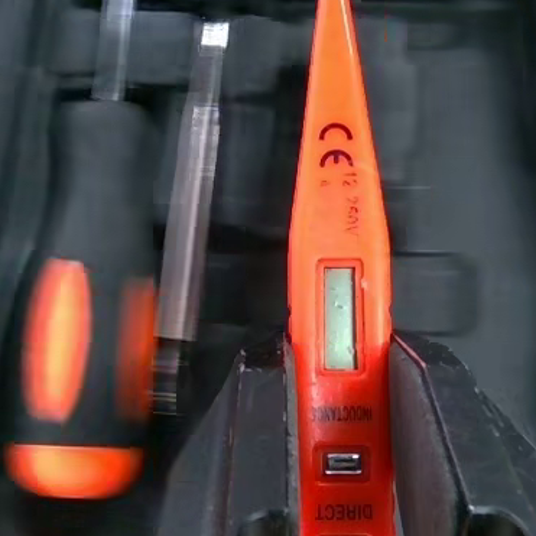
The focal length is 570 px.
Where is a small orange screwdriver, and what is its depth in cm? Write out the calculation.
Pixel: (337, 304)
Edge pixels: (289, 288), (391, 286)
Apparent size = √((391 − 289)² + (288 − 286)²) = 102 px
Actual size ≈ 1.7 cm
Depth = focal length × actual size / apparent size = 570 × 1.7 / 102 = 9.5 cm
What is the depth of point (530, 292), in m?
0.12
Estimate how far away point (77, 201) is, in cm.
11.2
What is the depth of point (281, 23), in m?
0.13
